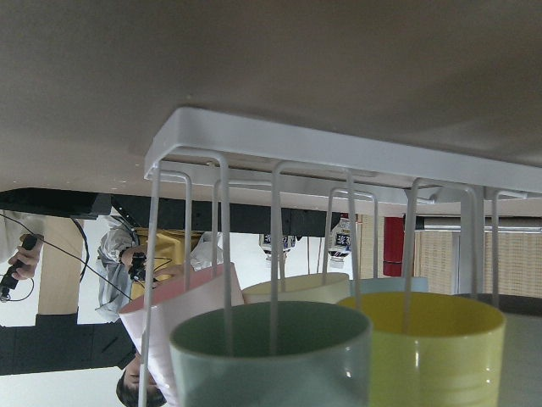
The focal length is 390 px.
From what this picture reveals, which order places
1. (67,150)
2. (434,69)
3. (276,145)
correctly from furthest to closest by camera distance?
(67,150), (276,145), (434,69)

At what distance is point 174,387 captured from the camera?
225 millimetres

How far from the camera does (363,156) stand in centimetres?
17.2

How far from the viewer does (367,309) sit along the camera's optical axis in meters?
0.213

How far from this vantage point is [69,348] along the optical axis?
3.493ft

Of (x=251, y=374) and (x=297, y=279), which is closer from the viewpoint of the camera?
(x=251, y=374)

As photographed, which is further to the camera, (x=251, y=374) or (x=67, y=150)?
(x=67, y=150)

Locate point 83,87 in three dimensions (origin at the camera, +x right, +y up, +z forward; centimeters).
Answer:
(-6.1, 3.9, 12.9)

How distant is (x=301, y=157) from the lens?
0.521 ft

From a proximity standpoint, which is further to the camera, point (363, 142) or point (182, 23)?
point (363, 142)

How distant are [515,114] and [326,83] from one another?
0.068m

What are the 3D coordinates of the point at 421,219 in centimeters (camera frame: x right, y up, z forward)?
(25.4, -2.2, 66.7)

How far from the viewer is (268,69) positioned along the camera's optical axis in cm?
10.7

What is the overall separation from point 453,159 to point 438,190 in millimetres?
137

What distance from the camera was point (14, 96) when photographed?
5.55 inches

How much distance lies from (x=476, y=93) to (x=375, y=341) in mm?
100

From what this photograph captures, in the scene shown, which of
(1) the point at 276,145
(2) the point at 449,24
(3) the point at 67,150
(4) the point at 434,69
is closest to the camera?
(2) the point at 449,24

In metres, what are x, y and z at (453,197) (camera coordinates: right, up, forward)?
(0.141, 0.007, 0.304)

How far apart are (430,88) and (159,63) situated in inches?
3.01

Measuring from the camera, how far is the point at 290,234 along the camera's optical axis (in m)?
0.681

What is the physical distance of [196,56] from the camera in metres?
0.101

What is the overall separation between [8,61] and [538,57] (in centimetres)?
13.7

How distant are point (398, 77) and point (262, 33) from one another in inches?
1.62
